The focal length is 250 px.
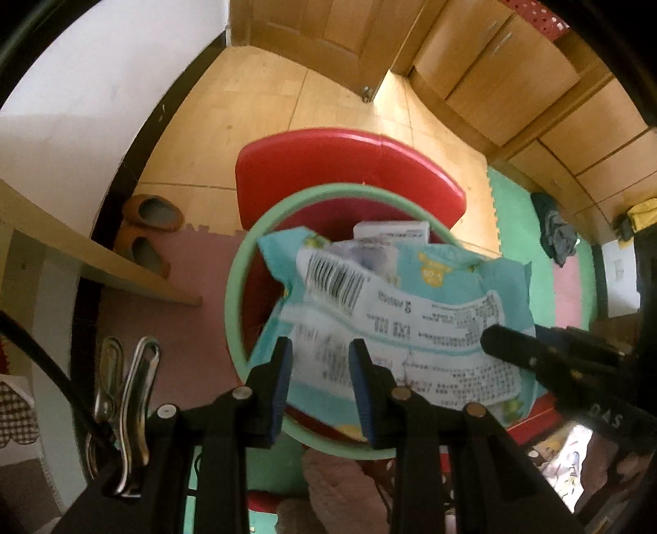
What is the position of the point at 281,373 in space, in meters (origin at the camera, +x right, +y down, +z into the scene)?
(-0.014, 0.036, 0.093)

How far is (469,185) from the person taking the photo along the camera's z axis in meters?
0.896

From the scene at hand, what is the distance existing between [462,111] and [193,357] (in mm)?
1407

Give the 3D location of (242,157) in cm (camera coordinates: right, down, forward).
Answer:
(-7.7, -12.5, 22.5)

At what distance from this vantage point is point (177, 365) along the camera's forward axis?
59.0 centimetres

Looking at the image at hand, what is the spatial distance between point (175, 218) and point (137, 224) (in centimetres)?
12.7

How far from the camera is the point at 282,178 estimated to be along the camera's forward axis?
25.3 cm

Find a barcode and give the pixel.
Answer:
(335, 281)

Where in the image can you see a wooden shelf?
[103,259]

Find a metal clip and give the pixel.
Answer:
(127, 411)

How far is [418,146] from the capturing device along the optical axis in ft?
2.891

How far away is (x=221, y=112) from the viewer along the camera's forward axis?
2.496 ft

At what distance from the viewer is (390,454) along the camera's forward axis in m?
0.154

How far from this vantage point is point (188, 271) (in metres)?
0.642

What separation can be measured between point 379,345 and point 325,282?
46 millimetres

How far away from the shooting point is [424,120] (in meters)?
0.930

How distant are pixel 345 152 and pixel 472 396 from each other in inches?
9.70

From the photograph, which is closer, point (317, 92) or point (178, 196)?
point (178, 196)

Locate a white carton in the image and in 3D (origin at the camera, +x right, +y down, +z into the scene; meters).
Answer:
[390, 232], at (0.071, -0.047, 0.235)

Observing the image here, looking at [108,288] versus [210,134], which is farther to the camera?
[210,134]

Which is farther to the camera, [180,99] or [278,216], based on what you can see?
[180,99]
